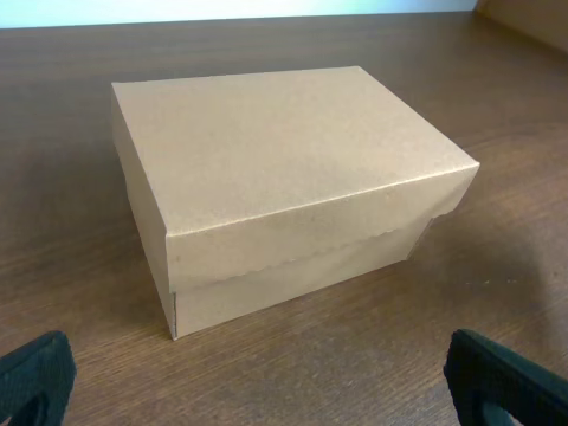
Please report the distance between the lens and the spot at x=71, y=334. 22.2 cm.
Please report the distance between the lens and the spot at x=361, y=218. 22.3 cm.
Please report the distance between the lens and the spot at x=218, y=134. 21.6 cm.
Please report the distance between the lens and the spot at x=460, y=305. 29.5 cm.
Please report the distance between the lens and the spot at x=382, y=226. 24.4 cm.
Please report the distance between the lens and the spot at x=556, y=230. 38.4 cm.
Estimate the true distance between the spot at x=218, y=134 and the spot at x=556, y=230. 35.1 cm.
